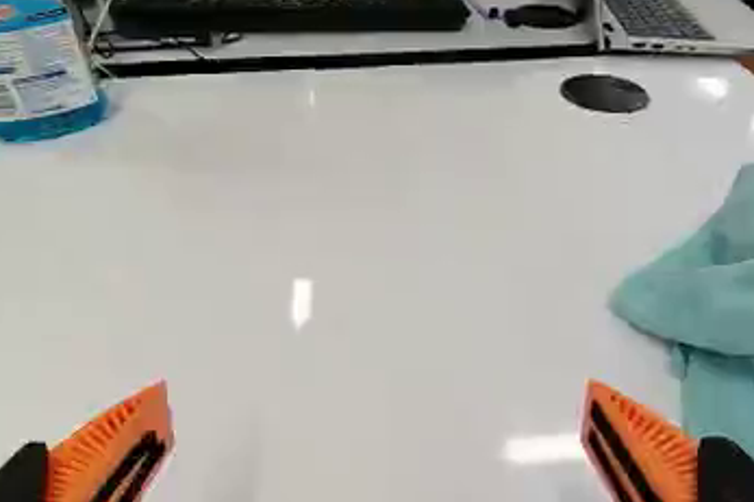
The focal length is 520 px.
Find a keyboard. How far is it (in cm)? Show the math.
Position in the image: (159, 9)
Opposite edges: (111, 12), (463, 4)
Size in pixels = √((463 − 111)² + (12 − 4)²) = 352 px
Actual size ≈ 44.3 cm
Distance = focal length × actual size ÷ size in pixels = 520 × 44.3 ÷ 352 = 65.4 cm
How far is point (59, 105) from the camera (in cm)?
47.4
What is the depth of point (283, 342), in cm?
30.8
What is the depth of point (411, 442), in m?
0.26
